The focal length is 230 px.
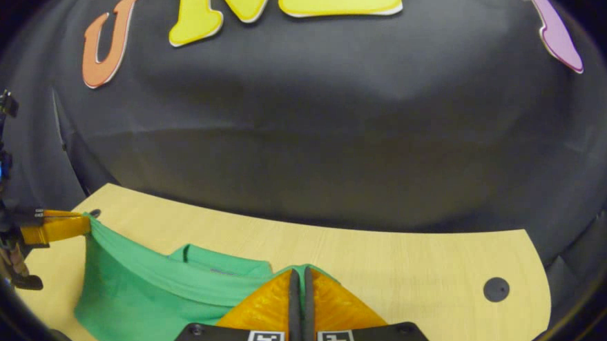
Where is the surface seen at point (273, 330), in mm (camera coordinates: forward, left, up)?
(65, 11, -73)

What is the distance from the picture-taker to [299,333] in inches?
2.56

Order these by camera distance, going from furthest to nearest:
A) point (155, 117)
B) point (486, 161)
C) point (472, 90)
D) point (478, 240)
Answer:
point (155, 117) → point (478, 240) → point (486, 161) → point (472, 90)

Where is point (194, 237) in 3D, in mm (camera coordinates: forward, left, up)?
(339, 192, -134)

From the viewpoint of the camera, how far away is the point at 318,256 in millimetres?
303

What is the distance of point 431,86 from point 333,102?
0.12 metres

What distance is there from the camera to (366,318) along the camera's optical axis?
2.90 inches

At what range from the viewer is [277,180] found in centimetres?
33.9

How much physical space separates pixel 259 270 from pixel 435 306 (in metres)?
0.25

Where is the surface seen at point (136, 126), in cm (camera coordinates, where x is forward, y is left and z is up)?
(35.5, 34.7, 10.6)

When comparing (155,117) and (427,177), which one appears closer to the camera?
(427,177)

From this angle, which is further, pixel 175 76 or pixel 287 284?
pixel 175 76

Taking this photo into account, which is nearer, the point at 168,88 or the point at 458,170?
the point at 458,170

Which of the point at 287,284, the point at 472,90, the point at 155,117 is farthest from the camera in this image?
the point at 155,117

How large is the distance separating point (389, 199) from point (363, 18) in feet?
0.92

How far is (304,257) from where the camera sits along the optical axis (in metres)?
0.30

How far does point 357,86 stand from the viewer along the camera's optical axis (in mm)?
237

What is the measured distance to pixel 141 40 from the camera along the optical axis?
0.26 metres

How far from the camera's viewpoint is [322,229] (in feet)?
1.17

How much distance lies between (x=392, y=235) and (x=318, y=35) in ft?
1.13

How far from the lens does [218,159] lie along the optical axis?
0.35 m

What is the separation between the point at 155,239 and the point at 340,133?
38.3cm

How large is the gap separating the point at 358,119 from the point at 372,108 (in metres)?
0.02
